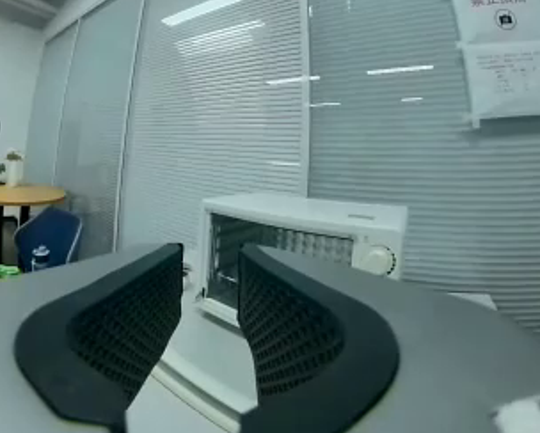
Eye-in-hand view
(1) Point 107,238 nearer to the lens than point 359,279? Reply YES or NO.
Solution: NO
(2) How far does the camera sit from point 402,105, in inches?
Solution: 30.6 inches
(3) If I'm looking through this camera, how far away is point 75,226, in inches?
Solution: 38.1 inches
(4) Who's farther from the camera here, point 148,144 or point 293,107?
Solution: Point 148,144
(5) Camera-to-point 180,75 range, in inches?
Solution: 44.7 inches
(6) What is the direct line distance between point 180,75 and point 359,279, in inches?
Solution: 52.7 inches
(7) What distance separates point 148,144 from point 107,238, in inches?
Solution: 27.5 inches
